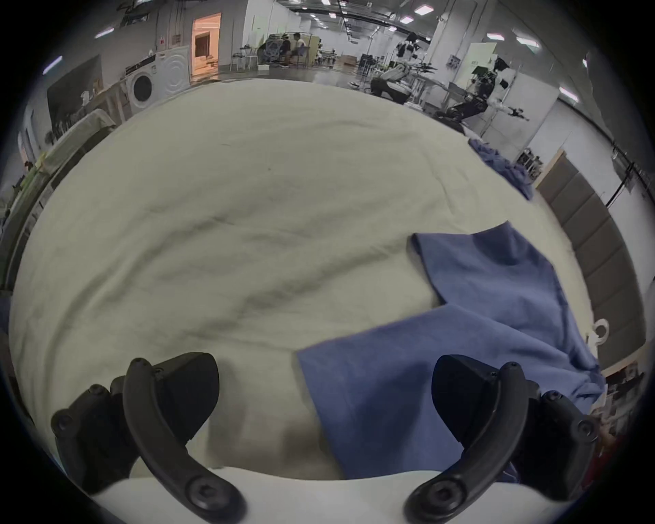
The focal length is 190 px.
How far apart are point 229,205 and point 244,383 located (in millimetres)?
134

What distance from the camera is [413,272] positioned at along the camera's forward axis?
14.4cm

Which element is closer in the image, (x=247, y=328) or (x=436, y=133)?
(x=247, y=328)

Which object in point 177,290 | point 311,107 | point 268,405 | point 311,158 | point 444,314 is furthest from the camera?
point 311,107

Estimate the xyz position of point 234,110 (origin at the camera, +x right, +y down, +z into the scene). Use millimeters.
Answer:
(-179, -295, 268)

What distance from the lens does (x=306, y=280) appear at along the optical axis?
0.125 m

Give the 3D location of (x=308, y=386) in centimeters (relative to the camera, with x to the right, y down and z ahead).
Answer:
(-1.0, 6.7, 9.1)

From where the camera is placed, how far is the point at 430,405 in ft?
0.259

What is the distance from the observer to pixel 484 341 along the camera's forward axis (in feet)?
0.320

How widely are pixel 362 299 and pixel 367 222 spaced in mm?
71

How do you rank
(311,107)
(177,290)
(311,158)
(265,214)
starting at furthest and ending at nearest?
(311,107) → (311,158) → (265,214) → (177,290)

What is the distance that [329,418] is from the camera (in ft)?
0.272

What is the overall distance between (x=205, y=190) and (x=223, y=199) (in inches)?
1.04

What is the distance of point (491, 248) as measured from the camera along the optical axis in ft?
0.538

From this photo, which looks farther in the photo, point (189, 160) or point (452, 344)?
point (189, 160)

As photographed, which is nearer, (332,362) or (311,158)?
(332,362)

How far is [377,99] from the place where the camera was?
50.9cm

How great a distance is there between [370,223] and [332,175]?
0.236 ft

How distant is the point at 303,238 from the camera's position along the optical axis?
5.57 inches

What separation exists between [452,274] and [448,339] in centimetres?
6.0

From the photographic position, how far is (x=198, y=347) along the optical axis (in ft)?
0.297

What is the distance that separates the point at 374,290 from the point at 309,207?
3.35 inches

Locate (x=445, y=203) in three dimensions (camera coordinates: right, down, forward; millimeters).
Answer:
(150, -76, 211)
